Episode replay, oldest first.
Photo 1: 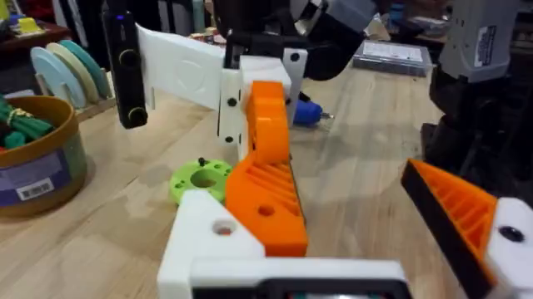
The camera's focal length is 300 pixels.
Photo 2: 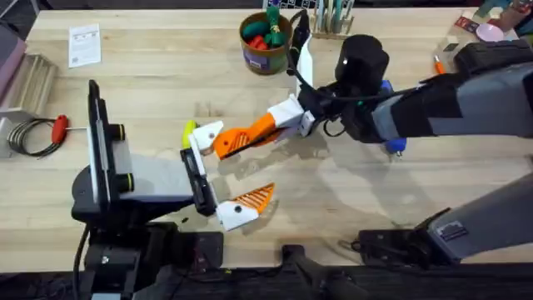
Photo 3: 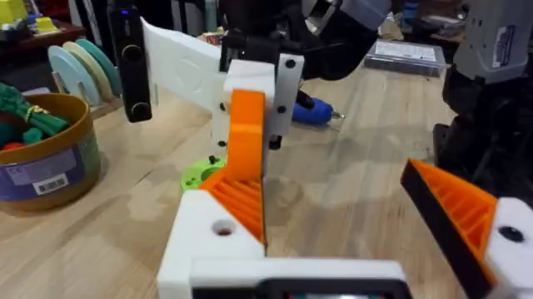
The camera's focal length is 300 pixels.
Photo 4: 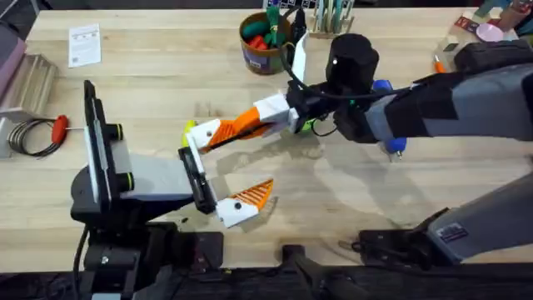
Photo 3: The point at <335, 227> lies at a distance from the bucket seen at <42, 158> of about 33.8 cm.
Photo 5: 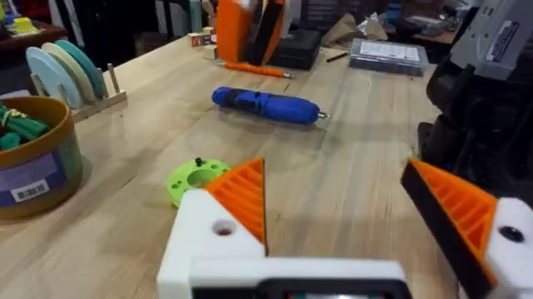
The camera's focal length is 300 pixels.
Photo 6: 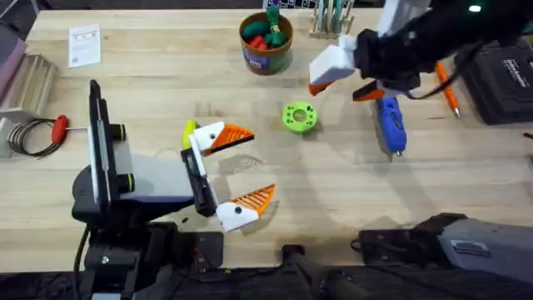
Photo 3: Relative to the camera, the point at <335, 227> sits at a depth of 36.5 cm.
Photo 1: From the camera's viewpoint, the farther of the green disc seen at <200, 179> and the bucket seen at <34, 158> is the green disc.
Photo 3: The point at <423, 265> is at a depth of 32.5 cm.
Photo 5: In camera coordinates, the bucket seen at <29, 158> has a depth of 31.8 cm.
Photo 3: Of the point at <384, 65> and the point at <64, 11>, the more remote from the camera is the point at <64, 11>.
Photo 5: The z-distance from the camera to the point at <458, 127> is 40.3 cm.
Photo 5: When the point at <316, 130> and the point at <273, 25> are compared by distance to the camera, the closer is the point at <273, 25>.
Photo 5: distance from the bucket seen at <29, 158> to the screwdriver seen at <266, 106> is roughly 35.0 cm
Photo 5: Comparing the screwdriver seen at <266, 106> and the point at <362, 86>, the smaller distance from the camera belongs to the screwdriver seen at <266, 106>.
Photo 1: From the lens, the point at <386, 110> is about 61.6 cm away.
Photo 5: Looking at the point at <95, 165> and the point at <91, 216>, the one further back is the point at <95, 165>.
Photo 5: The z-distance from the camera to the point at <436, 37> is 139.4 cm.
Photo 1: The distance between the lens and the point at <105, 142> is 48.9 cm.
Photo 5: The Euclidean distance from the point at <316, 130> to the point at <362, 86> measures 24.4 cm.
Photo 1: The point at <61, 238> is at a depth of 33.7 cm.
